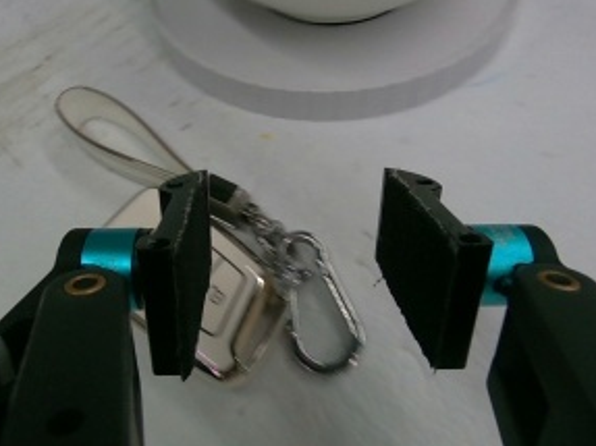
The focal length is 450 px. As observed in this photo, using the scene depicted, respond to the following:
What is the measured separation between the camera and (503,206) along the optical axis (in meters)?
0.159

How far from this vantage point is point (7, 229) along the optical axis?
156 millimetres

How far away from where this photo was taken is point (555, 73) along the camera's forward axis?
190 millimetres

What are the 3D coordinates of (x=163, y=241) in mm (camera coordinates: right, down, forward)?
(-24, 3, 78)

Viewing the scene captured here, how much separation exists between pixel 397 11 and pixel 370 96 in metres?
0.045

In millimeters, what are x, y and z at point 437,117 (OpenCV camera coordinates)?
(53, -41, 179)

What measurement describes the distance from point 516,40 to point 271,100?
0.110 meters

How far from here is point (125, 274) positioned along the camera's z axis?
7.8cm

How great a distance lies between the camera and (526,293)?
0.239ft

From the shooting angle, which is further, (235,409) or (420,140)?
(420,140)

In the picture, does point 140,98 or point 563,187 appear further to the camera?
point 140,98

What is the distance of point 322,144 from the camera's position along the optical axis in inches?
6.81

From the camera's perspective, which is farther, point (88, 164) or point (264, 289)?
point (88, 164)

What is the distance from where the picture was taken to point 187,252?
0.276ft

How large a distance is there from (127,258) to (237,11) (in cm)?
14.9

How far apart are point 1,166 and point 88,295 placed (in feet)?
0.454

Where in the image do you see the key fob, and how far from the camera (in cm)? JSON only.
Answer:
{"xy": [229, 299], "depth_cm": 12.4}

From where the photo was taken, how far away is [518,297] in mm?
76
